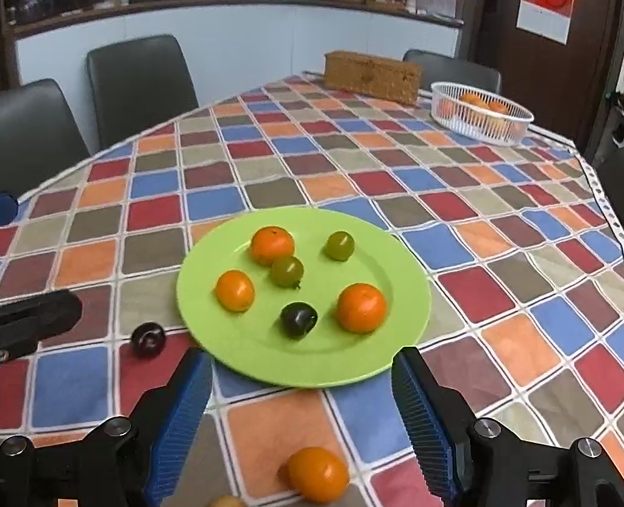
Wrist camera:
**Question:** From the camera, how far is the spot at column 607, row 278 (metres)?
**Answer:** 0.393 metres

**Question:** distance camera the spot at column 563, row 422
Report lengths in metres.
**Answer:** 0.236 metres

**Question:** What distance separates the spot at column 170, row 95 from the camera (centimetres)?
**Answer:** 109.4 centimetres

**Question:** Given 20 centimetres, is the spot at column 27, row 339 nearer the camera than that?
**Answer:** Yes

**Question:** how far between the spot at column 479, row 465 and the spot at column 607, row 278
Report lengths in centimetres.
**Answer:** 48.4 centimetres

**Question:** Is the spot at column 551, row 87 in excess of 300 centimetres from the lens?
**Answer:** No

